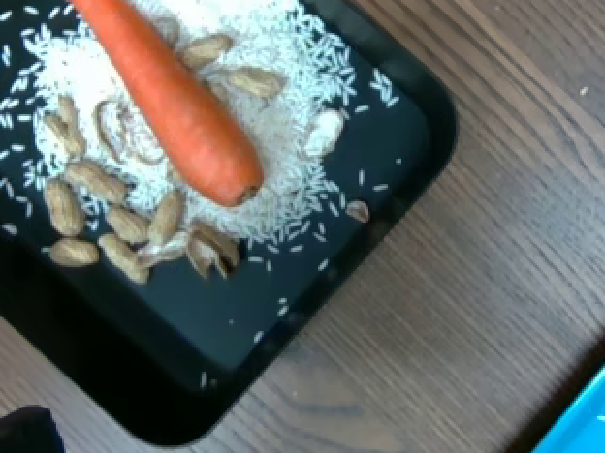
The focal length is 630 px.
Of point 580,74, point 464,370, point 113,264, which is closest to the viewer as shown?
point 580,74

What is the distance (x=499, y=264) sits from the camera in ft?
0.865

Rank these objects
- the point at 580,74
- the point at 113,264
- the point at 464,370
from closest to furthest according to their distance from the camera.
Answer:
the point at 580,74
the point at 464,370
the point at 113,264

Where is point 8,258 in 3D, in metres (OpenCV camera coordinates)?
(-0.130, 0.014, 0.293)

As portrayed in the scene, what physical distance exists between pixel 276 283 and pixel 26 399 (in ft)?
0.451

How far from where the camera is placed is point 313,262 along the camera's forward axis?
276mm

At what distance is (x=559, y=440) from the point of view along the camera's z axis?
0.845ft

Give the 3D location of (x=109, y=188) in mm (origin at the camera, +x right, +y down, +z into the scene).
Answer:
(-84, -17, 285)

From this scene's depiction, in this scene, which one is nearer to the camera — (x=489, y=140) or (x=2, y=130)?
(x=489, y=140)

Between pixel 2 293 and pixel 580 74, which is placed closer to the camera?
pixel 580 74

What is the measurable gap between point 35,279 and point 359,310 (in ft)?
0.476

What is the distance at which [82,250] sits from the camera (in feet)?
0.956

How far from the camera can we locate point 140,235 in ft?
0.932

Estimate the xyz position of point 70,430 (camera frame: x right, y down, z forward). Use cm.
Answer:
(-10.9, 9.7, 31.2)

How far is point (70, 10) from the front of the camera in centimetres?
28.5

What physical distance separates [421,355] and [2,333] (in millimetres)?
198

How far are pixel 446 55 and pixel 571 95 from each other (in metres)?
0.054

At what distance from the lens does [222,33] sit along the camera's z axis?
26.7 cm

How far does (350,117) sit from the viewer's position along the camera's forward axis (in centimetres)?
26.6

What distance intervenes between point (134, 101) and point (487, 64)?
14.4 cm

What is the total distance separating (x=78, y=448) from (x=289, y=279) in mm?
135

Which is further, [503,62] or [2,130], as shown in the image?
[2,130]

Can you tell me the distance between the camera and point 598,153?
0.251 meters
